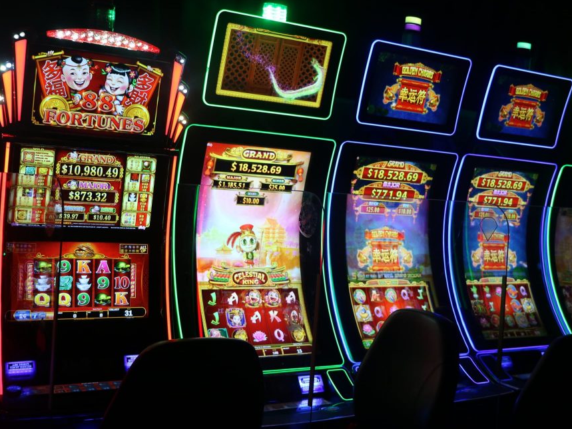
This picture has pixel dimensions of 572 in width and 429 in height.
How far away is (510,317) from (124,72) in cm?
294

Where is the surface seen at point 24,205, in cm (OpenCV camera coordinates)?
(-109, -4, 278)

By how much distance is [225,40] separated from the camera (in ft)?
11.8

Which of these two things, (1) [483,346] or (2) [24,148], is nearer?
(2) [24,148]

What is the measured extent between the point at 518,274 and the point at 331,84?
1954 mm

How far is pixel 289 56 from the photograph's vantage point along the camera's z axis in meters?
3.81

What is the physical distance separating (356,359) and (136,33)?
98.0 inches

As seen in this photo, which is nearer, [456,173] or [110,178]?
[110,178]

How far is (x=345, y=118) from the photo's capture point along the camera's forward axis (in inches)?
176

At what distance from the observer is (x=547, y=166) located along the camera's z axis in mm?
4950

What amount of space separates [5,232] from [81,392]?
78 cm

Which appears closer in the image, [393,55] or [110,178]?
[110,178]

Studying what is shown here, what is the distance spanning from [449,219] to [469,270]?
0.38 meters

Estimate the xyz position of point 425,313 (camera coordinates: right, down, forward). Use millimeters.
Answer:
(482, 342, 2301)

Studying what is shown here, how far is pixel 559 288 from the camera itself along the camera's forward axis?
15.5 feet

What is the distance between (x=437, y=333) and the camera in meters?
2.19

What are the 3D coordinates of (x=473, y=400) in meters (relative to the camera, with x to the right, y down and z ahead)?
(1.08, 1.07, 3.83)

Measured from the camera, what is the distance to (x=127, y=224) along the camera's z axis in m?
3.31

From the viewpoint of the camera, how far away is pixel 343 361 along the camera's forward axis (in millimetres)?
3732

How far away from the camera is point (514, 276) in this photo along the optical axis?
4661 millimetres

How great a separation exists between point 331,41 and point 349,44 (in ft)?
4.17
